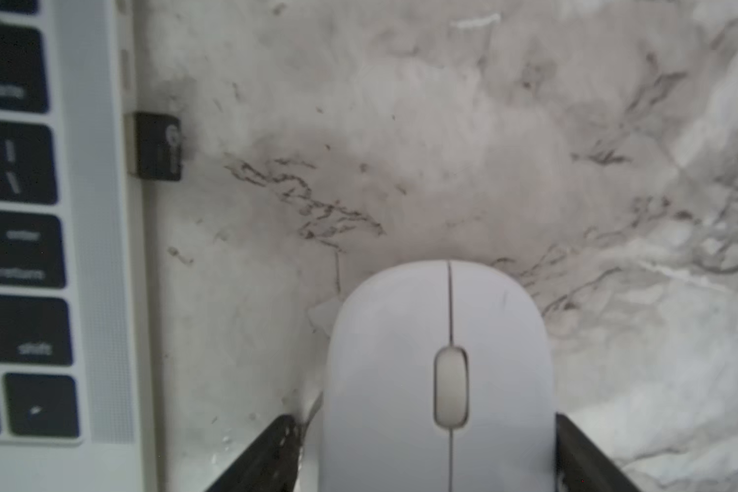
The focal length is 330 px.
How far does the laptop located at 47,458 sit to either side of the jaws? left: 9.7 cm
